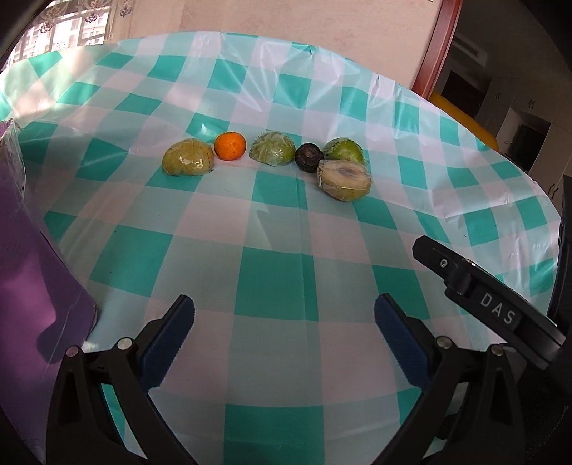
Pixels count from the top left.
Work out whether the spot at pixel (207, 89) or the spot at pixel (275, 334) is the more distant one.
The spot at pixel (207, 89).
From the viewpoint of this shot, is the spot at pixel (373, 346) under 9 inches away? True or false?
True.
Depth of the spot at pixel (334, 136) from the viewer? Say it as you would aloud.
Thirteen inches.
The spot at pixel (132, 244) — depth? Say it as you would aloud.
Six inches.
